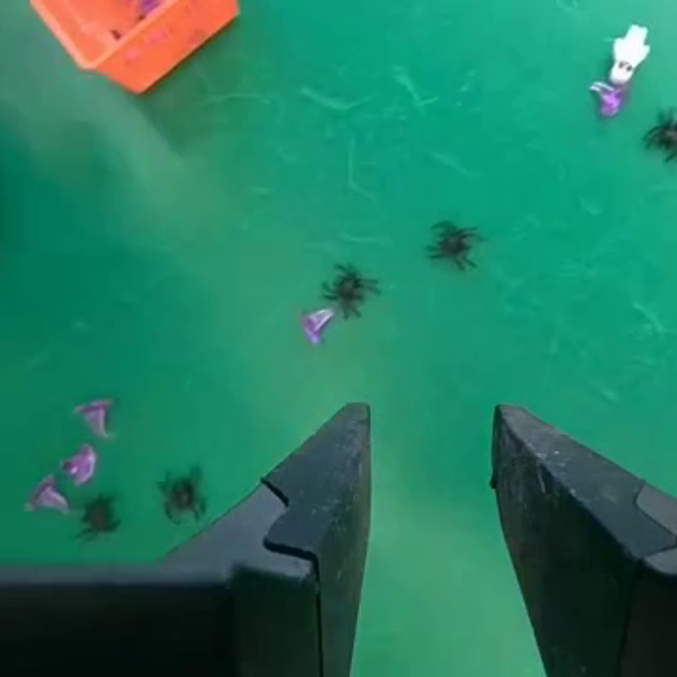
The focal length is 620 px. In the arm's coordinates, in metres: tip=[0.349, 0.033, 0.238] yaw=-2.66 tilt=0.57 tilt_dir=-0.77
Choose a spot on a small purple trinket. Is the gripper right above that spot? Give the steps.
Small purple trinket: pixel (320, 324)
Going straight down, the gripper lands at: (489, 446)
Offset right in the picture ≈ -0.099 m
Offset up in the picture ≈ 0.072 m
Picture right, in the arm's axes = (cos(yaw), sin(yaw)) = (cos(-2.66), sin(-2.66)) = (-0.886, -0.463)
Picture up, in the arm's axes = (-sin(yaw), cos(yaw)) = (0.463, -0.886)
Move = offset right · picture right + offset up · picture up = -0.099 · (-0.886, -0.463) + 0.072 · (0.463, -0.886) = (0.121, -0.018) m
Target = tip + move = (0.349, 0.033) + (0.121, -0.018) = (0.470, 0.015) m
Distance to move = √(0.121² + (-0.018)²) = 0.122 m
Lined up (within 0.02 m)? 0.122 ≥ 0.02, so no
